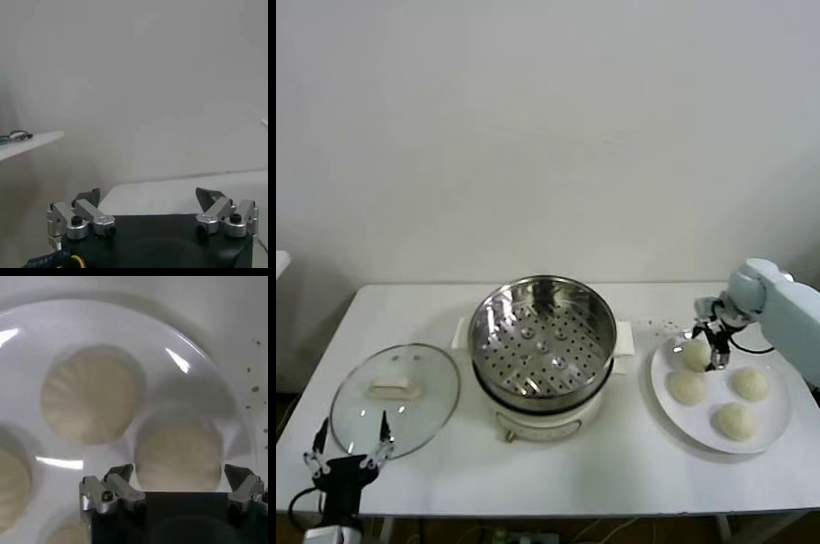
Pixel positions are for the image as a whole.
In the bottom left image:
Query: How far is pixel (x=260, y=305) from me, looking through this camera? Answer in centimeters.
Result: 24 centimeters
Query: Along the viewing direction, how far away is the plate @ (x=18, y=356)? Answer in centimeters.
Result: 22 centimeters
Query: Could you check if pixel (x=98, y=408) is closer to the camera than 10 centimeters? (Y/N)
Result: N
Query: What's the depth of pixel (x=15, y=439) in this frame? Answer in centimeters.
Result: 24 centimeters
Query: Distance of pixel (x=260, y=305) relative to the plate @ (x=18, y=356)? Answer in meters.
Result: 0.24 meters
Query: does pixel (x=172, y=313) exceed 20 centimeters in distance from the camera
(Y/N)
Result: Y
